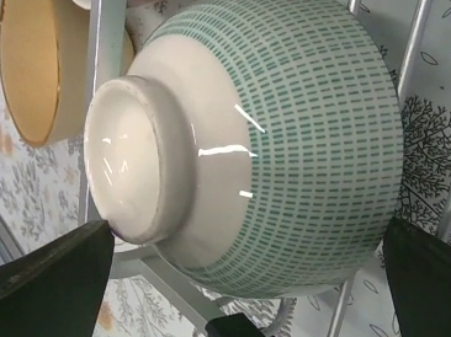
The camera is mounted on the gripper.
**Question:** Guess how far the tan bowl @ x=33, y=3 is from the lens. No need to be exact.
**Answer:** The depth is 31 centimetres.

**Question:** Left of the end effector or right of it, where's the tan bowl @ x=33, y=3?
**Answer:** Hmm, left.

